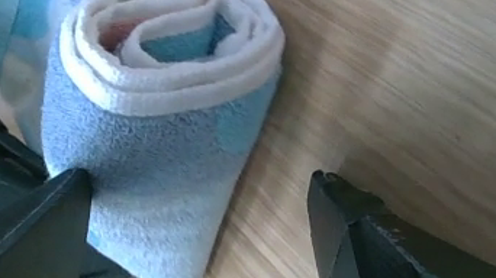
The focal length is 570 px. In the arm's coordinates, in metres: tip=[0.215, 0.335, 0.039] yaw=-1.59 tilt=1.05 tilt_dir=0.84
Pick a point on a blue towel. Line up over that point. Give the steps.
Blue towel: pixel (163, 86)
Spot straight below the gripper: (222, 182)
Gap right in the image ≈ 0.004 m
Gap up in the image ≈ 0.030 m
Image right, in the arm's axes = (cos(yaw), sin(yaw)) = (cos(-1.59), sin(-1.59)) = (-0.019, -1.000)
Image up, in the arm's axes = (-sin(yaw), cos(yaw)) = (1.000, -0.019)
Move = gap right × image right + gap up × image up = 0.004 × (-0.019, -1.000) + 0.030 × (1.000, -0.019) = (0.030, -0.005) m
New position = tip + move = (0.215, 0.335) + (0.030, -0.005) = (0.245, 0.330) m
Distance to move = √(0.030² + (-0.005)²) = 0.030 m
Already lined up (within 0.02 m)? 0.030 ≥ 0.02, so no
